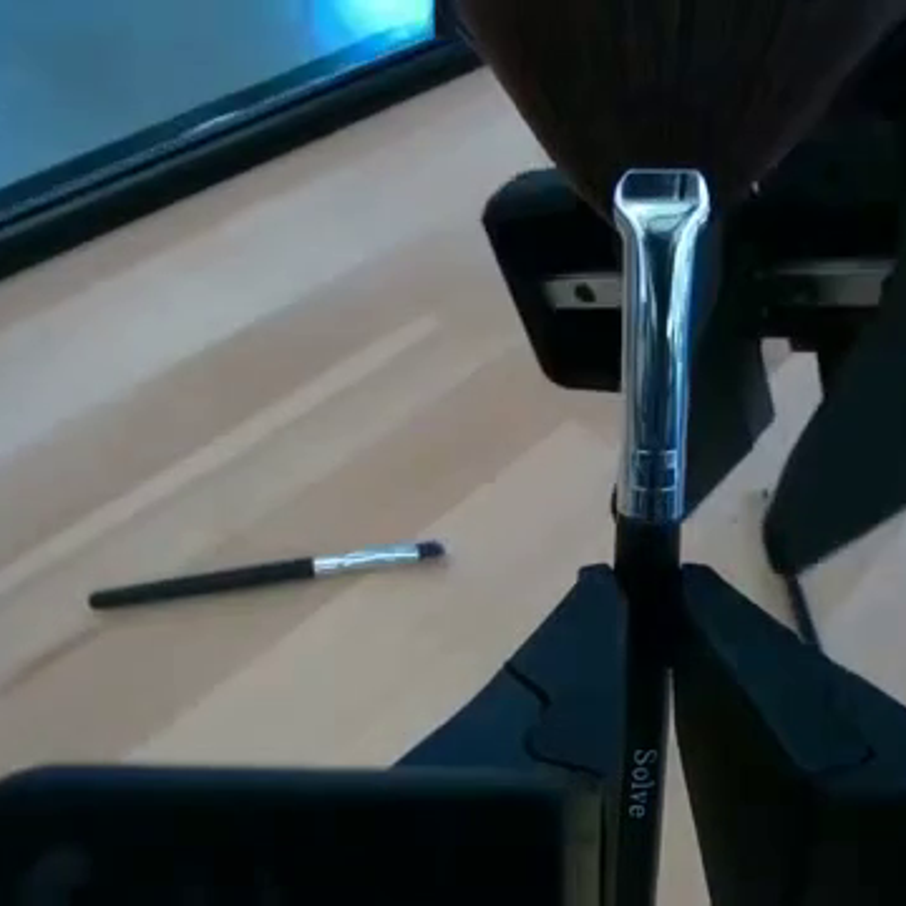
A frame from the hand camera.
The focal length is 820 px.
How far the fingers are from the fan brush @ column 650, row 328?
3.9 cm
